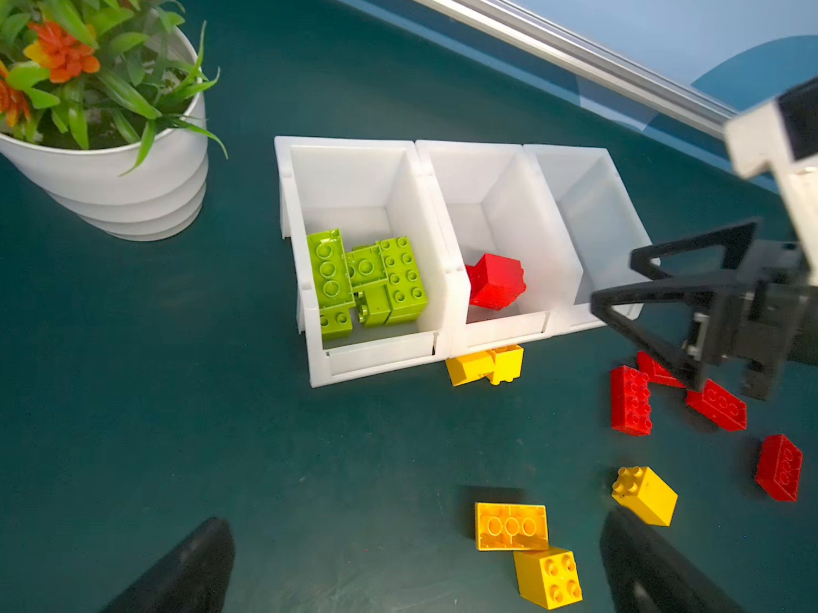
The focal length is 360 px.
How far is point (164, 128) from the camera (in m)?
0.21
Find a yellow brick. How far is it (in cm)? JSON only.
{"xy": [642, 492], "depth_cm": 33.2}
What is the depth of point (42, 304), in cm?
26.4
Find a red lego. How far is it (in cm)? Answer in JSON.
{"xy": [780, 465], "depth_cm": 41.6}
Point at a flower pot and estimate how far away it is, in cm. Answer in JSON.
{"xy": [143, 207], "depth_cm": 25.4}
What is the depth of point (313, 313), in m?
0.25
